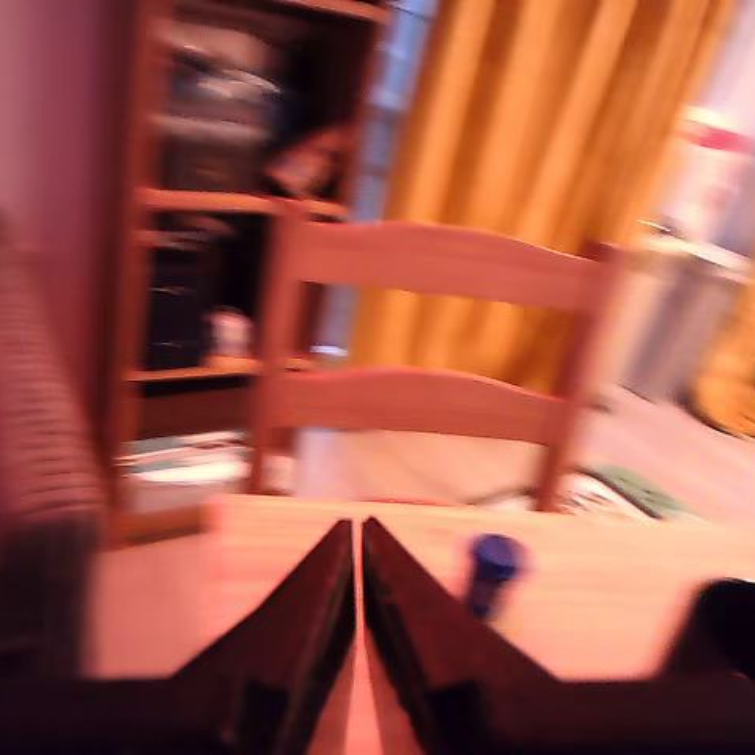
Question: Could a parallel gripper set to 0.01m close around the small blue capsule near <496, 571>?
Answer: no

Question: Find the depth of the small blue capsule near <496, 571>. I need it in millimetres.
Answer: It's 392mm away.

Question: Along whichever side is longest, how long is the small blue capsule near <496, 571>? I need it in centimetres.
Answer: About 4.9cm.

